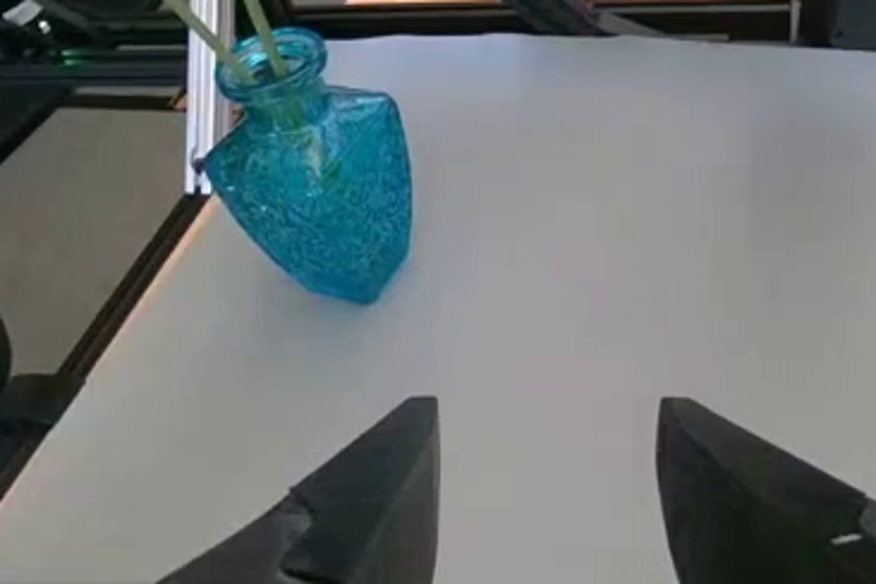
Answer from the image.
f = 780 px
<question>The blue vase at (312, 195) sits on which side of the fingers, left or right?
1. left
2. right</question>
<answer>1</answer>
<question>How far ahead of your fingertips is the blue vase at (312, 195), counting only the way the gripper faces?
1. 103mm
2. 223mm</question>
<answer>2</answer>
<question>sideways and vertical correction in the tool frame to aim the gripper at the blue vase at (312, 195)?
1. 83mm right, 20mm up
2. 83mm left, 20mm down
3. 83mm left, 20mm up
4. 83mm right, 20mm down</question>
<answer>2</answer>
